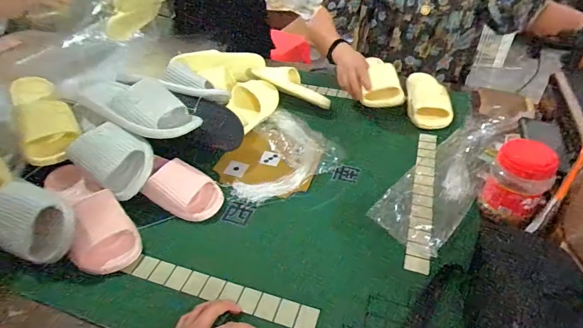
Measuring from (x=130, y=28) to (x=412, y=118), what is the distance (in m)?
0.884

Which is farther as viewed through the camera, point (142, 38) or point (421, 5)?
point (142, 38)

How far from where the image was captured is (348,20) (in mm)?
1080

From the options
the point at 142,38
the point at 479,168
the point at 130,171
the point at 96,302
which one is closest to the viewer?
the point at 96,302

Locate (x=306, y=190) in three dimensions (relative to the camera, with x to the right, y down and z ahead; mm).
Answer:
(30, 53, 738)

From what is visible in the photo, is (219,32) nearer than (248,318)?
No

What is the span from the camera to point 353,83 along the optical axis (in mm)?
906

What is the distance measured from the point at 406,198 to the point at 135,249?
18.78 inches

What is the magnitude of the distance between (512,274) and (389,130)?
419mm

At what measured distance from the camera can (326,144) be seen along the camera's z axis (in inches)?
30.78

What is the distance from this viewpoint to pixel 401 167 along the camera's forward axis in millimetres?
776

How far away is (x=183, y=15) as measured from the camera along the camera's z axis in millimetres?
1141

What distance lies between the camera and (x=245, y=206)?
2.261 feet

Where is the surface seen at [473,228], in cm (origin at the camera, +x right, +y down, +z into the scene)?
(31.8, 11.3, 63.7)

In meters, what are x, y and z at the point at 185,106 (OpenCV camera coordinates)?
(-0.213, -0.115, 0.735)

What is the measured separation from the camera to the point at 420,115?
2.929 feet

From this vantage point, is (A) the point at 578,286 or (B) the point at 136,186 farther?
(B) the point at 136,186

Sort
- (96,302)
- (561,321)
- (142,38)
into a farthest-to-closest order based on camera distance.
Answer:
(142,38), (96,302), (561,321)

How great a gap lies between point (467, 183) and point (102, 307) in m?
0.687

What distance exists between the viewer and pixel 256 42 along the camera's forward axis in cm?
129.8

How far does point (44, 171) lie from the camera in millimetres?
653

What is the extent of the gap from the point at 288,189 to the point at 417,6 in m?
0.669

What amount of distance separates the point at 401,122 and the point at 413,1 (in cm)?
37.0
